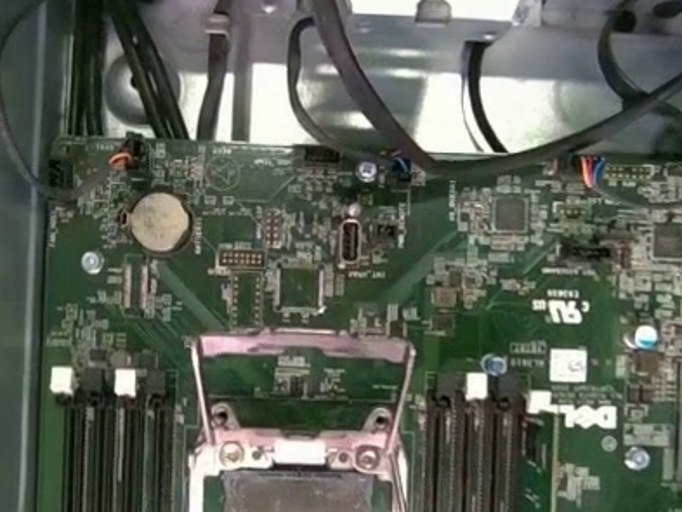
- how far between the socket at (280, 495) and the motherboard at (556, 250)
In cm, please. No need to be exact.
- 13 centimetres
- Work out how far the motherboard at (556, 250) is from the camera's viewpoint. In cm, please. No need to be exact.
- 25 centimetres
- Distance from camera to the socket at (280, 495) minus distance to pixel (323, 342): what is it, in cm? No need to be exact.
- 4 centimetres
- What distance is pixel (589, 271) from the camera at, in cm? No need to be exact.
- 25 centimetres
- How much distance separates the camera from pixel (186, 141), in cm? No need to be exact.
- 25 centimetres
